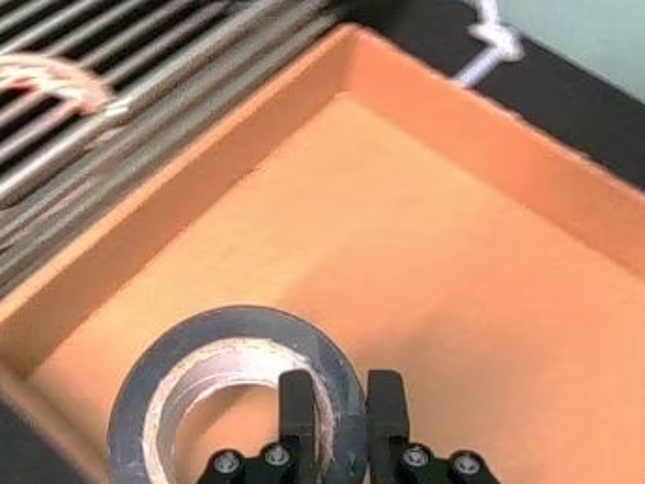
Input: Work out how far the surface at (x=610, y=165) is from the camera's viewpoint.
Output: 33.8 centimeters.
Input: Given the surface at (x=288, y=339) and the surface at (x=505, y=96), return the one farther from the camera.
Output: The surface at (x=505, y=96).
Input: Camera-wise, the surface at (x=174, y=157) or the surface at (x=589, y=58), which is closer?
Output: The surface at (x=174, y=157).
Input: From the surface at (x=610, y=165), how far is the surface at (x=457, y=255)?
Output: 9.4 centimeters.
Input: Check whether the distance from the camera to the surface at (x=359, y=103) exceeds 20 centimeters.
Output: Yes.
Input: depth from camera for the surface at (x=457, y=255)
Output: 30.3 centimeters.
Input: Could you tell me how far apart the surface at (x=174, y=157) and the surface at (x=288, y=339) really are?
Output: 10.9 centimeters.
